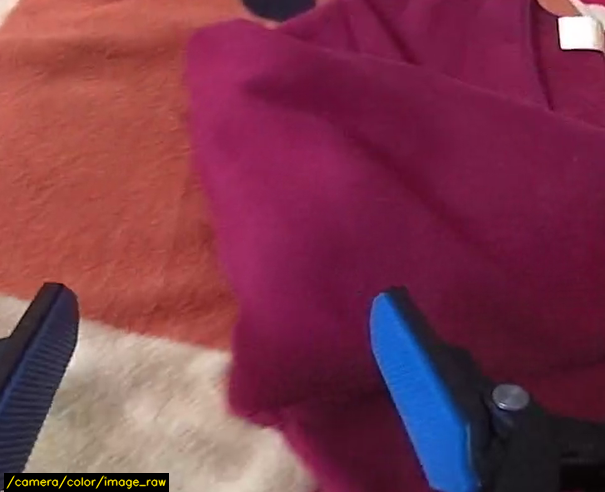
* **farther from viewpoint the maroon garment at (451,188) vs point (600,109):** point (600,109)
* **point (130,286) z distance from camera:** 155 millimetres
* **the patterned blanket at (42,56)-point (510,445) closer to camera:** point (510,445)
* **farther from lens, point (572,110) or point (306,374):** point (572,110)
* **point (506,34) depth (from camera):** 231 millimetres
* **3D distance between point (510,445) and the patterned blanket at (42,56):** 195 millimetres
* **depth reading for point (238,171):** 161 millimetres
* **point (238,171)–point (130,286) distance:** 51 millimetres
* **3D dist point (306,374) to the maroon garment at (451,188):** 86 millimetres
